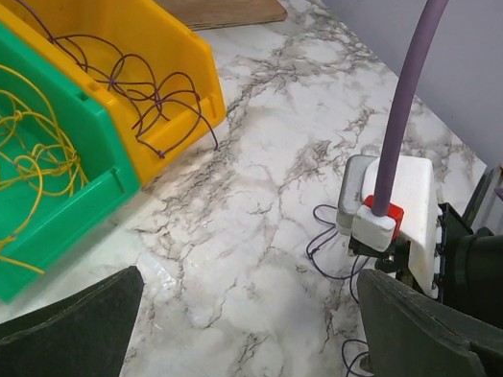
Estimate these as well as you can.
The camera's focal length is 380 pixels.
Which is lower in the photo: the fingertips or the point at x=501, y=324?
In the photo, the point at x=501, y=324 appears lower than the fingertips.
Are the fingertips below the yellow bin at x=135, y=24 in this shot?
Yes.
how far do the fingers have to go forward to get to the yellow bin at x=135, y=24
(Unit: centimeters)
Roughly 27.0 cm.
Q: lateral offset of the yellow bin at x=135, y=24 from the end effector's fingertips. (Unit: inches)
Roughly 4.3 in left.
